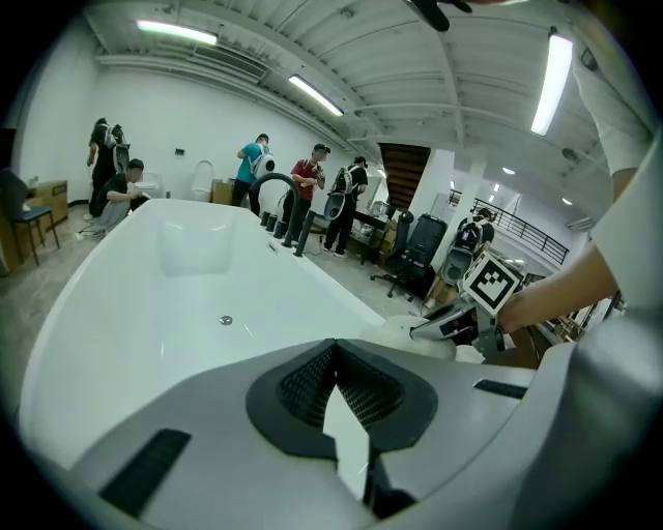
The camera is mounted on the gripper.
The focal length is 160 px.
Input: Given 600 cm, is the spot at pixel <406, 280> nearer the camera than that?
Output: Yep
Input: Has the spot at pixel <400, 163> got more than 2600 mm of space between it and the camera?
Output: Yep
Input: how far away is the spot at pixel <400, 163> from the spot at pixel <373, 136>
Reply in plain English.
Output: Measured point to point, the spot at pixel <373, 136> and the spot at pixel <400, 163> are 101.2 cm apart.
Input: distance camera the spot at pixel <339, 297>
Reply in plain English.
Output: The distance from the camera to the spot at pixel <339, 297> is 44.8 cm.
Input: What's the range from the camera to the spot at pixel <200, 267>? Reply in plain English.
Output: The camera is separated from the spot at pixel <200, 267> by 89.7 cm.
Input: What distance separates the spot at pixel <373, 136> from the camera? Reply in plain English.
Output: The spot at pixel <373, 136> appears at a camera distance of 293.6 cm.
